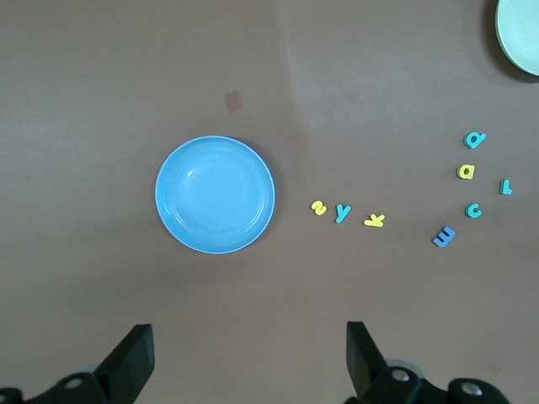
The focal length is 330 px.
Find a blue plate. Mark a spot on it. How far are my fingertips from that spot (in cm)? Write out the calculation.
Where the fingertips would meet: at (251, 329), depth ≈ 16.4 cm
Blue plate: at (214, 187), depth ≈ 56.1 cm
Forward = object depth − fingertip depth = 56.1 − 16.4 = 39.7 cm
Right of the fingertips ≈ -8.9 cm
Down from the fingertips ≈ -9.4 cm
Distance = √(forward² + right² + down²) = √(39.7² + (-8.9)² + (-9.4)²) = 41.8 cm
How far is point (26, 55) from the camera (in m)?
0.521
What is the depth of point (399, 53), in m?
0.532
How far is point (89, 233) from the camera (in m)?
0.575
